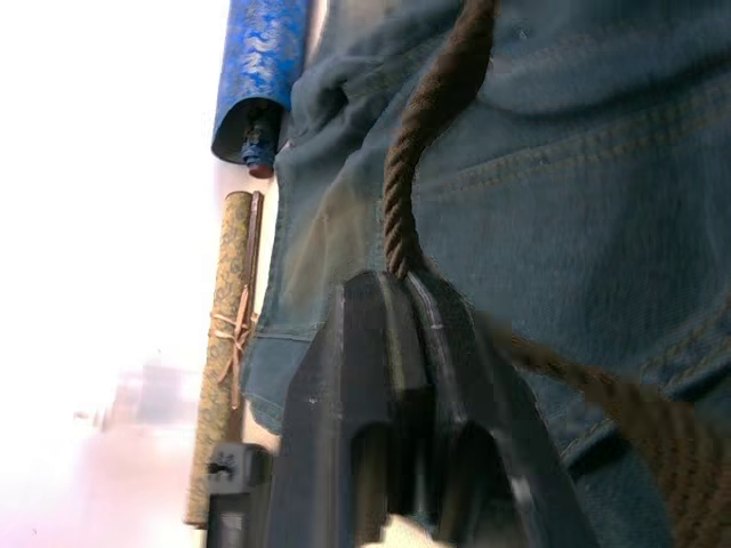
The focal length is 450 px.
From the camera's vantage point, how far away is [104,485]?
1.745ft

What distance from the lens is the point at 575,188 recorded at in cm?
15.9

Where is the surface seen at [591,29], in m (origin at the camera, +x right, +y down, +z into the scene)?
(0.081, -0.087, 0.158)

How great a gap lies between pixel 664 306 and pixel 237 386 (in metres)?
0.428

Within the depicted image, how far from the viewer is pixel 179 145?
0.607 m

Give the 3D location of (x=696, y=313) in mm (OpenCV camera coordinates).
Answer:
(90, 11, 120)

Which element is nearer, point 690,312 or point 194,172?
point 690,312

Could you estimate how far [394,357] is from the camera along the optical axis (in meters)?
0.065

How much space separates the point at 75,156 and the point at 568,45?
23.22 inches

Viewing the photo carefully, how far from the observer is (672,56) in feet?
0.434

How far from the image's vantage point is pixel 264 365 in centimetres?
41.3

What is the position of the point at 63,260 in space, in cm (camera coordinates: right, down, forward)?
(-36.5, -1.5, 53.9)

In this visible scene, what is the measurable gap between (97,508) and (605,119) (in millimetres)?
643

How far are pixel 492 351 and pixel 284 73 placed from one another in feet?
1.548

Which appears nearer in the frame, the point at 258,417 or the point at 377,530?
the point at 377,530

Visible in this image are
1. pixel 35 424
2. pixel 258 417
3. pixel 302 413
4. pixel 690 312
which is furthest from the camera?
pixel 35 424

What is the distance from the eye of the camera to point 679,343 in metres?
0.123

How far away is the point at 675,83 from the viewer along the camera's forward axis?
0.432ft

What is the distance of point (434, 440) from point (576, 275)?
4.39 inches

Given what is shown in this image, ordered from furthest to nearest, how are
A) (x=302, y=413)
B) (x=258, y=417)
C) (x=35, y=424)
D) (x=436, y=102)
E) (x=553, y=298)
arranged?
1. (x=35, y=424)
2. (x=258, y=417)
3. (x=553, y=298)
4. (x=436, y=102)
5. (x=302, y=413)

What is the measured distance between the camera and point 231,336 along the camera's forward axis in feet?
1.644

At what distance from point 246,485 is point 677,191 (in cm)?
35.3

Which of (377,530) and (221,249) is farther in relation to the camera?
(221,249)
